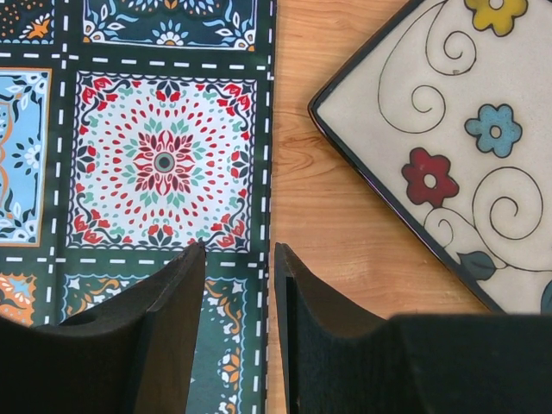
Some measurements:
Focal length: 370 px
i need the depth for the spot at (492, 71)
In camera coordinates, the spot at (492, 71) has a depth of 244mm.
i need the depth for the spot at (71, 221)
In camera coordinates, the spot at (71, 221) has a depth of 205mm.
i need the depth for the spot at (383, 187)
In camera coordinates, the spot at (383, 187) has a depth of 218mm.
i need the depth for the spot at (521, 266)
In camera coordinates, the spot at (521, 266) has a depth of 238mm.
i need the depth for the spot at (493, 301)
In camera coordinates, the spot at (493, 301) has a depth of 226mm.
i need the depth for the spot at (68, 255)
In camera coordinates, the spot at (68, 255) has a depth of 204mm.
